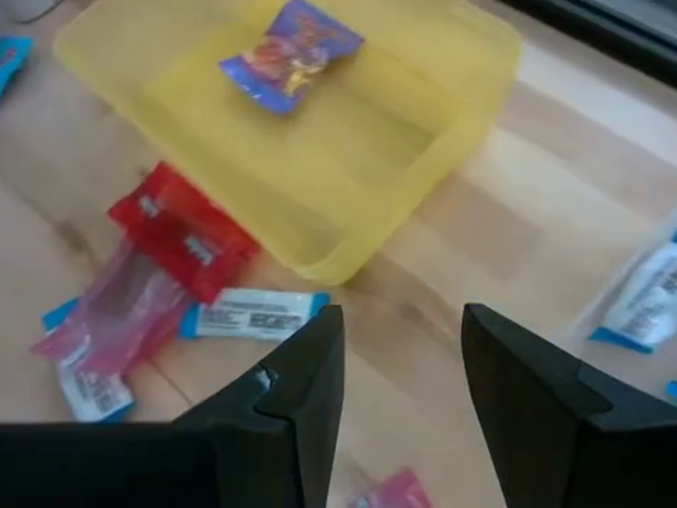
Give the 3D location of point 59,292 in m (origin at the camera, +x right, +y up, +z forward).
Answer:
(-0.187, -0.026, 0.323)

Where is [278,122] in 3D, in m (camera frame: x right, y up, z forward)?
(-0.043, 0.096, 0.339)

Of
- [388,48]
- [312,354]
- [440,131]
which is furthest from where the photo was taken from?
[388,48]

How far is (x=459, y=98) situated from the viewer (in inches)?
12.53

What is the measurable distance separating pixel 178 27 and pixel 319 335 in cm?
35.6

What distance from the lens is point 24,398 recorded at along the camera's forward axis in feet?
0.984

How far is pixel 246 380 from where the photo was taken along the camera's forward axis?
0.232ft

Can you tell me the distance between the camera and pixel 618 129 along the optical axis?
0.289 m

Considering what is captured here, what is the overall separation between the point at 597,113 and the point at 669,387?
18.0cm

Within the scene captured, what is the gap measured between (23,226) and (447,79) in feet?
1.064

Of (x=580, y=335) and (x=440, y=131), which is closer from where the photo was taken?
(x=580, y=335)

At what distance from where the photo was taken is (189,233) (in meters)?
0.304

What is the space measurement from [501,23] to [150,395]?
0.983 ft

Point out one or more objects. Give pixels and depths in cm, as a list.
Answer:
- purple packet [292, 41]: 34.6 cm

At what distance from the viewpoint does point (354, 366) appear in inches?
10.57

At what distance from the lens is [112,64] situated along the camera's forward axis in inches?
13.61

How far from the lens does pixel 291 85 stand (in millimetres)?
329
